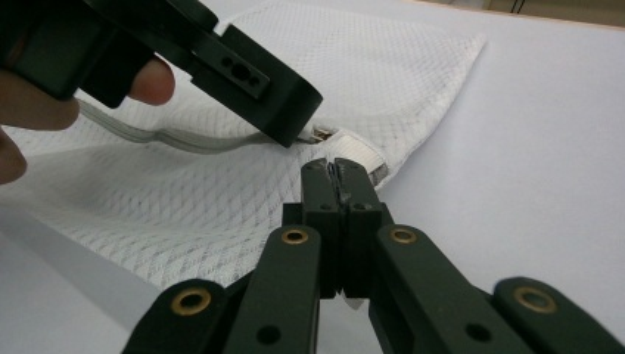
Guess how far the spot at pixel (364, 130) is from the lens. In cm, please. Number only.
21.4
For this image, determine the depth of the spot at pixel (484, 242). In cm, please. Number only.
15.2
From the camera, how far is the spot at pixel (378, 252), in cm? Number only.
7.1
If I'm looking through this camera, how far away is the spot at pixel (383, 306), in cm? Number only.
7.2
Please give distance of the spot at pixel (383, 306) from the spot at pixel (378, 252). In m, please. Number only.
0.012
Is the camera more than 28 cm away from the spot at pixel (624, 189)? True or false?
False
